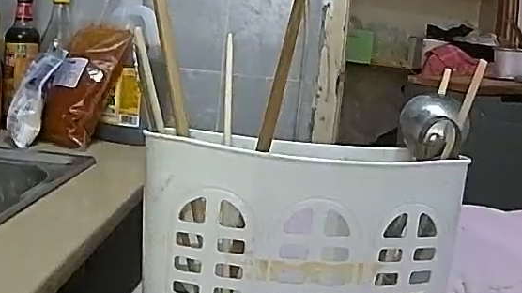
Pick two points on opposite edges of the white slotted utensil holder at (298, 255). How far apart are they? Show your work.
True size ≈ 17.4 cm
Opposite edges: (143, 247), (448, 274)
Size in pixels = √((448 - 143)² + (274 - 247)²) = 306 px
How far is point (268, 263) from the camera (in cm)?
29.5
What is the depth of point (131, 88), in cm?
87.9
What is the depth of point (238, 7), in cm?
93.9
